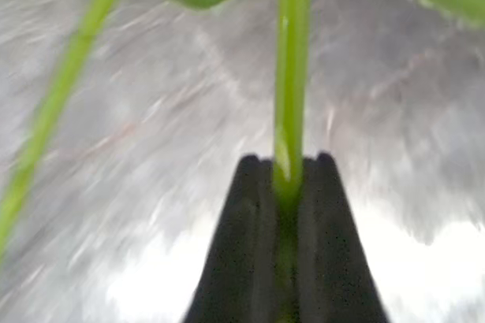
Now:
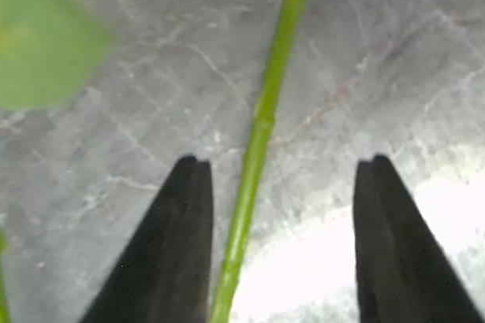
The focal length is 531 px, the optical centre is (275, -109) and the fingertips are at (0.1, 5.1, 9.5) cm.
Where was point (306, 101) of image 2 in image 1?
[101, 127]
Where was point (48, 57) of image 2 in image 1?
out of view
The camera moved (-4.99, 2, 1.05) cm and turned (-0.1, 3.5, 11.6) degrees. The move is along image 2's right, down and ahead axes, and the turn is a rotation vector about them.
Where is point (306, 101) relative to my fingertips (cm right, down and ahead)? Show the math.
In image 1: (101, 127)
Lens distortion: small
With the camera's turn undone = (101, 127) rotated by (0.1, -3.5, -11.6) degrees = (117, 164)
Parallax in x = 117 - 306 = -189 px
Pixels from centre = 117 - 275 = -158 px
Depth = (focal length × move right - pixels from centre × move ahead) / parallax = (531 × (-4.99) - (-158) × 1.05) / (-189) = (-2649.69 - (-165.9)) / (-189) = -2483.79 / (-189) = 13.1 cm
Right of the camera ≈ 0.8 cm
Down from the camera ≈ 4.9 cm
From the fingertips = (right, down, depth) - fingertips = (0.8, 4.9, 13.1) - (0.1, 5.1, 9.5) = (0.7, -0.2, 3.6) cm
Between the fingers? no
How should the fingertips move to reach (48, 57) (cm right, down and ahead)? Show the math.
In image 1: out of view, so can't triangulate
Depth ≈ 9.6 cm
Right of the camera ≈ -4.1 cm
Down from the camera ≈ 2.8 cm
From the fingertips = (right, down, depth) - fingertips = (-4.1, 2.8, 9.6) - (0.1, 5.1, 9.5) = (-4.2, -2.3, 0.1) cm
Between the fingers? no
